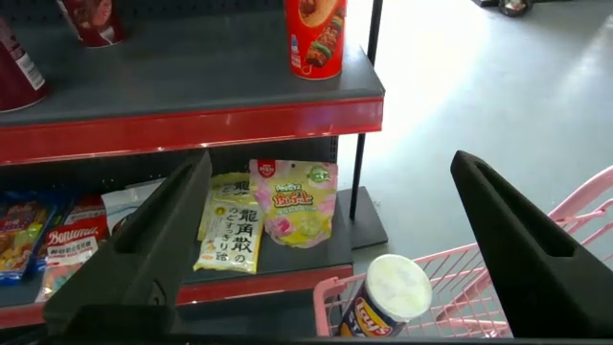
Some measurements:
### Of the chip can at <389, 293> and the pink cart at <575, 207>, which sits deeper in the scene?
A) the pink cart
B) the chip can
A

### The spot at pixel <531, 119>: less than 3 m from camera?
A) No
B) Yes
B

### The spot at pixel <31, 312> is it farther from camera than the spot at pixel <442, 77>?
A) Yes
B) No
B

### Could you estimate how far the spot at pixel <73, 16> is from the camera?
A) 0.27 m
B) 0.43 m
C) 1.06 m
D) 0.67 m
B

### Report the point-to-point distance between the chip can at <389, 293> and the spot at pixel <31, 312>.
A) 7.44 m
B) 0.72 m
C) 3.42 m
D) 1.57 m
B

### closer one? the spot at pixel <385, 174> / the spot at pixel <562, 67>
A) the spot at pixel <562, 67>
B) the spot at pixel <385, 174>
B

